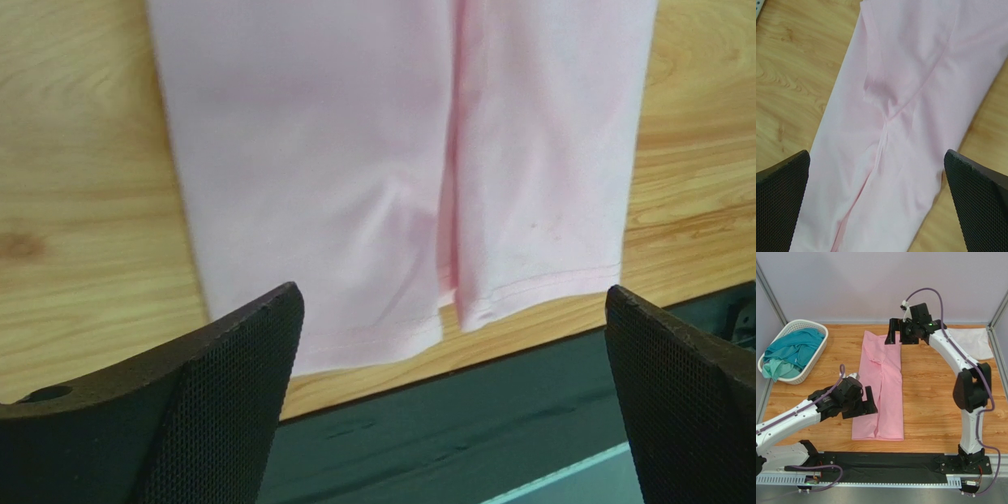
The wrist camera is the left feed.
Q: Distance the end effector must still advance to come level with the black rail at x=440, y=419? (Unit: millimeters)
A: 34
